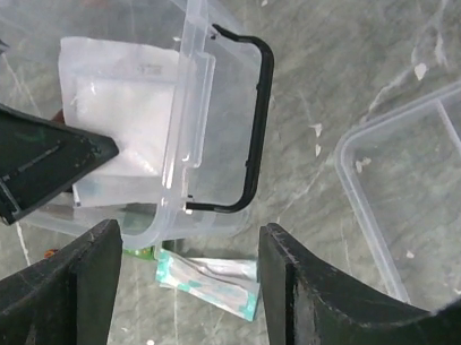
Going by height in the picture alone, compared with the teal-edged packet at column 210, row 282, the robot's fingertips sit higher.
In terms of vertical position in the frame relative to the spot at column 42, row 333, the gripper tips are further up.
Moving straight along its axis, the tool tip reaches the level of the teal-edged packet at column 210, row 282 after 3 inches.
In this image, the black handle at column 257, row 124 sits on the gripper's right.
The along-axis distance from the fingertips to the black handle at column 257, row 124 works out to 4 inches.
